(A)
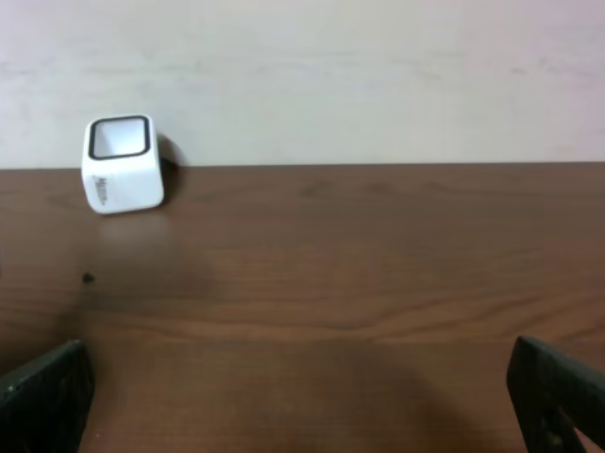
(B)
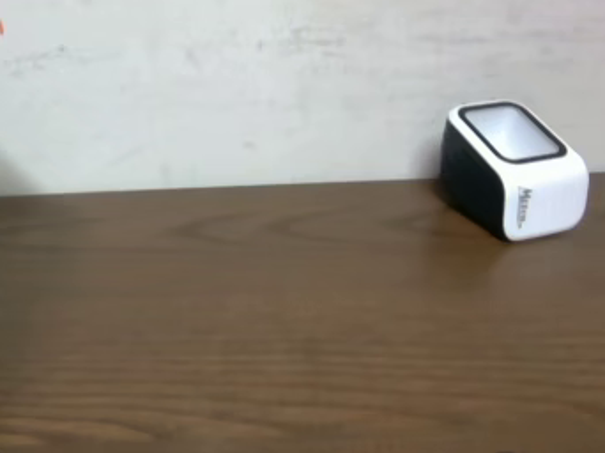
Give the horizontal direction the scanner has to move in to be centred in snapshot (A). right
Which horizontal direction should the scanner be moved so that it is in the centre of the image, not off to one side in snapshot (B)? left
